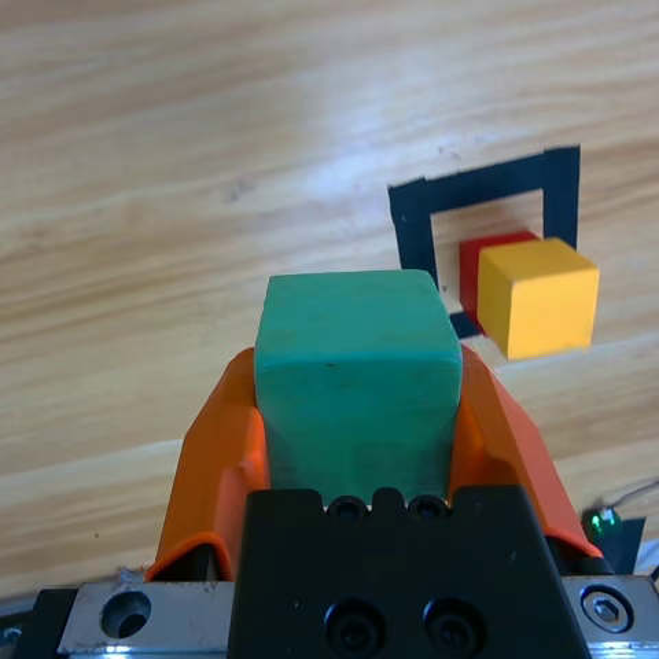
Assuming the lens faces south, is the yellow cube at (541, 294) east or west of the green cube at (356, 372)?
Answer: West
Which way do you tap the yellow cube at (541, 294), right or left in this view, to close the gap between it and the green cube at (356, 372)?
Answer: Left
